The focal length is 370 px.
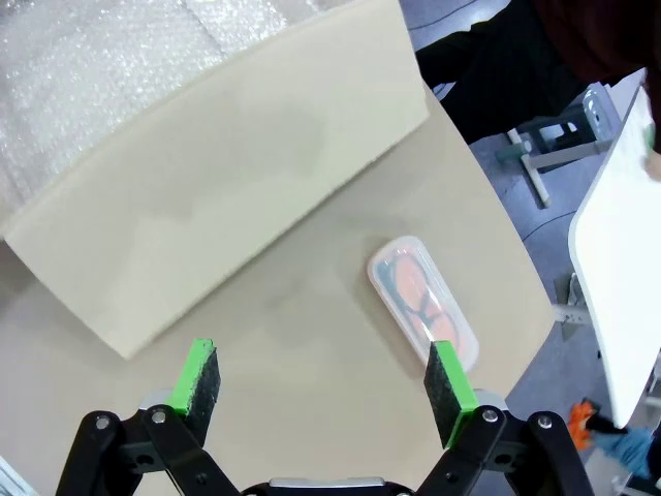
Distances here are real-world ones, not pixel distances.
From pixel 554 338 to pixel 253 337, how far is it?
1995 millimetres

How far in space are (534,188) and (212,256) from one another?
72.88 inches

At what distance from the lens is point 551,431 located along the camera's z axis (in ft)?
0.267

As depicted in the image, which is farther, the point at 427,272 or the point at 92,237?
the point at 427,272

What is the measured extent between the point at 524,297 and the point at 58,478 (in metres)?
0.573

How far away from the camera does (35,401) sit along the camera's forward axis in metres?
0.231

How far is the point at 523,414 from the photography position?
169.1 cm

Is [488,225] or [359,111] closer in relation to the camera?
[359,111]

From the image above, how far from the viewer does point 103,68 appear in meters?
0.251

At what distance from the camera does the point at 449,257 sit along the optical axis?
391mm

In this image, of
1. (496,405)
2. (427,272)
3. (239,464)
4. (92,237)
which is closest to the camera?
(496,405)

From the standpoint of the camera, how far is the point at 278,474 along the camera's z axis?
0.315 metres

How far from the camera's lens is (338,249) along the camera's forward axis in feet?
1.116

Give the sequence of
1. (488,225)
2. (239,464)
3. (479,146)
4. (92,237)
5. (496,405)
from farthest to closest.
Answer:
1. (479,146)
2. (488,225)
3. (239,464)
4. (92,237)
5. (496,405)

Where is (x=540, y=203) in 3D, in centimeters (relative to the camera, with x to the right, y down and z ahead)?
(108.0, -26.9, 170.2)

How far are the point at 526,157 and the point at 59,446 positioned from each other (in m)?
1.934

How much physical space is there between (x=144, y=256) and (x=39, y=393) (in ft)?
0.577

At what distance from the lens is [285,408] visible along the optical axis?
12.59 inches

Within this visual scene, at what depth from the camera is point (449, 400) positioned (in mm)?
107

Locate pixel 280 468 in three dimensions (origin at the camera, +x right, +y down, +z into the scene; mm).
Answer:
(-49, 206, 316)

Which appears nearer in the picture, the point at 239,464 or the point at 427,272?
the point at 239,464

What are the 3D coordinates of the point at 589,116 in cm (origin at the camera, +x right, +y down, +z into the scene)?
(111.9, -60.3, 126.0)

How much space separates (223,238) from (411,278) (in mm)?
197
